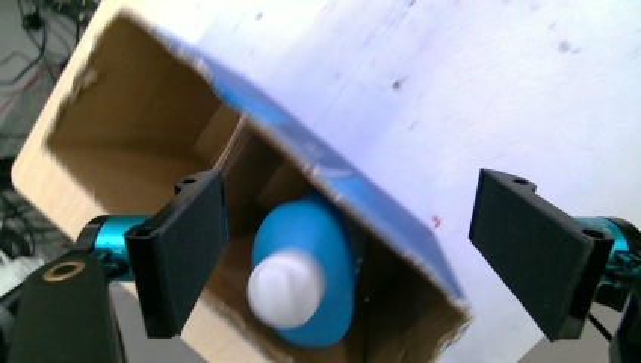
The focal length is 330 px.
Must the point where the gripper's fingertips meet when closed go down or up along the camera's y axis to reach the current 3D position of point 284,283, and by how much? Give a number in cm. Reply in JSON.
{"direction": "down", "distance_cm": 3.6}

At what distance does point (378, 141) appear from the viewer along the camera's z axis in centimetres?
31.9

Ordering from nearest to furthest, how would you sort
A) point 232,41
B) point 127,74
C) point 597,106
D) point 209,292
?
point 209,292 < point 127,74 < point 597,106 < point 232,41

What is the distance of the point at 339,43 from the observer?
31.7cm

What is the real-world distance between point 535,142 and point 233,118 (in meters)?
0.291

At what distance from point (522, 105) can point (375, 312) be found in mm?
229

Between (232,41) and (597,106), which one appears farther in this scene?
(232,41)

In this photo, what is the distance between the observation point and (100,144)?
23.4 centimetres

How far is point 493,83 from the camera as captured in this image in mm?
295

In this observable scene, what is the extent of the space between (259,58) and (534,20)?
254mm

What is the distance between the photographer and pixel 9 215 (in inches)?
47.94

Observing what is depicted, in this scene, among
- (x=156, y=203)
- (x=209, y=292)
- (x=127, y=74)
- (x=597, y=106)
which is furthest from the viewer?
(x=597, y=106)

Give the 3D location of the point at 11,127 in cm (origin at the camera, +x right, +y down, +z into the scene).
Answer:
(-114.2, -19.9, 120.3)

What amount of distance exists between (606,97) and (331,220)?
275 millimetres

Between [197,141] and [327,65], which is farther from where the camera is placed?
[197,141]

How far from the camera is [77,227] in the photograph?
42.1 cm

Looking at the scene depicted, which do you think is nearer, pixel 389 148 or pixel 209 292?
pixel 209 292

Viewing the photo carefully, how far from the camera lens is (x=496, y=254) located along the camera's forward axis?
0.317ft

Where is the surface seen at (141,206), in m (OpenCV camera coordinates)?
(-0.121, 0.017, 0.220)

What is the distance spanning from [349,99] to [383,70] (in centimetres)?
4.1

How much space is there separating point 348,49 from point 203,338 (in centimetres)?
35.1

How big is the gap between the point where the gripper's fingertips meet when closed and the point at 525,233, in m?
0.053

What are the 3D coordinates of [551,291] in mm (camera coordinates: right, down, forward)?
(53, 25, 75)

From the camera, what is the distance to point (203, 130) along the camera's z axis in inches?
13.75

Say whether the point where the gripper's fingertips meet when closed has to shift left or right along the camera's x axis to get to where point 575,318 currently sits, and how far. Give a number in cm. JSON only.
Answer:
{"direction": "right", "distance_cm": 4.6}

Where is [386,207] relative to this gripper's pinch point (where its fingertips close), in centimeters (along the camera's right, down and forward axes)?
(3.9, 1.2, 13.2)

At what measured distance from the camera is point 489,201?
0.339 ft
